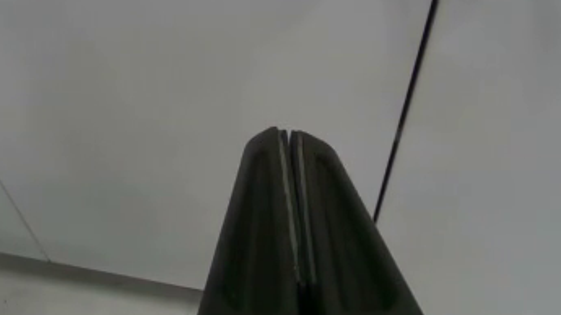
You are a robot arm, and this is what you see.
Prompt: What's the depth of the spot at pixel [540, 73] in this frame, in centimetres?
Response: 36.4

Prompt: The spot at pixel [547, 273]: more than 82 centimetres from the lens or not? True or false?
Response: False

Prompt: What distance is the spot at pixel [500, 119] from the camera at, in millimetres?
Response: 399

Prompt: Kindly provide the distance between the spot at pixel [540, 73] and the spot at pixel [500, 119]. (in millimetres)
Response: 47

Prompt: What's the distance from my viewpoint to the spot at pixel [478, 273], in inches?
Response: 22.1

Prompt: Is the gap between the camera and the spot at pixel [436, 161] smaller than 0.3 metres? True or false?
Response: False

